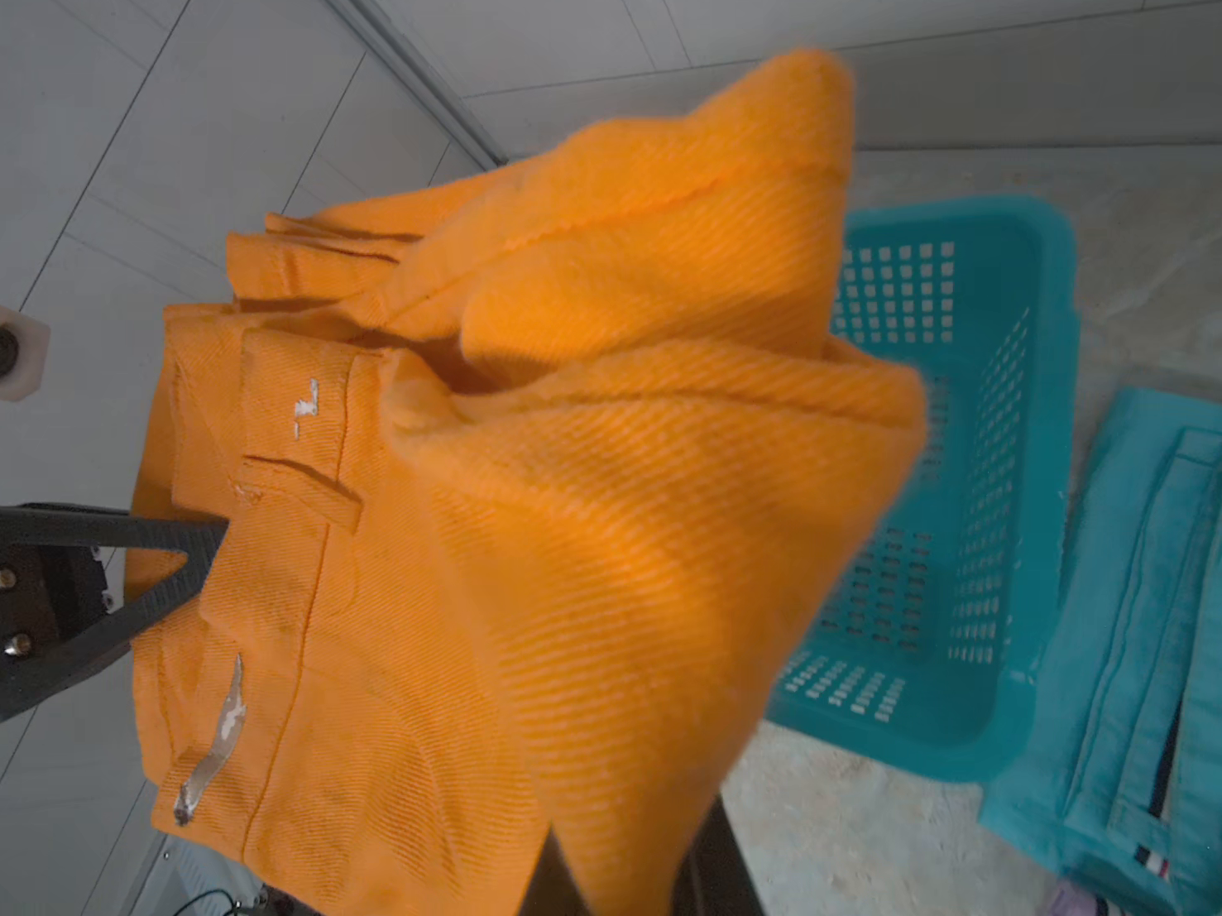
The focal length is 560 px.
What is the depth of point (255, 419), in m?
0.226
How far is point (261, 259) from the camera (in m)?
0.232
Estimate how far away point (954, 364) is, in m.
0.368
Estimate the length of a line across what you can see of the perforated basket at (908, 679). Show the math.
Actual size ≈ 25.7 cm
Edges: (895, 765), (986, 197)
Size in pixels = √((986 − 895)² + (765 − 197)²) = 575 px
